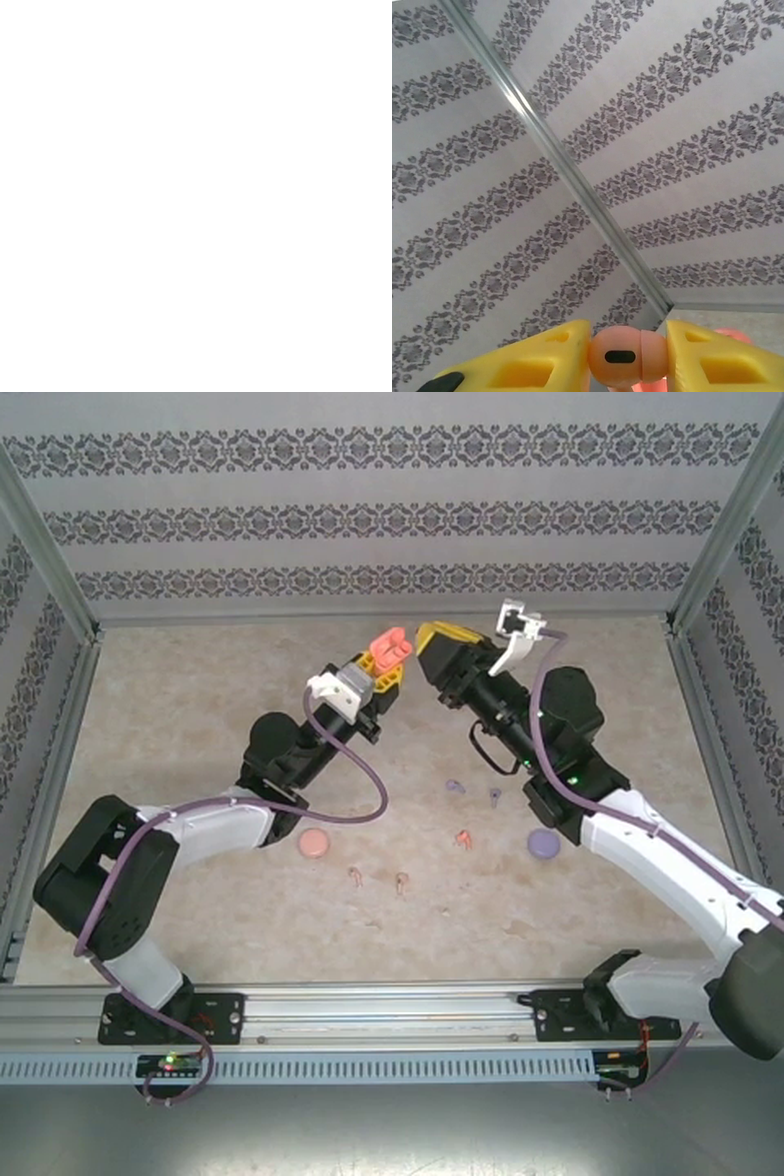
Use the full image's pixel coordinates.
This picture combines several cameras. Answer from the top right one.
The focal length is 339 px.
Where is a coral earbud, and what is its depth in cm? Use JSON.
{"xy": [625, 355], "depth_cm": 8.2}
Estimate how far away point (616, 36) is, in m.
0.568
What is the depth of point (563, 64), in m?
0.681
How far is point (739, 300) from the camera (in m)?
0.747
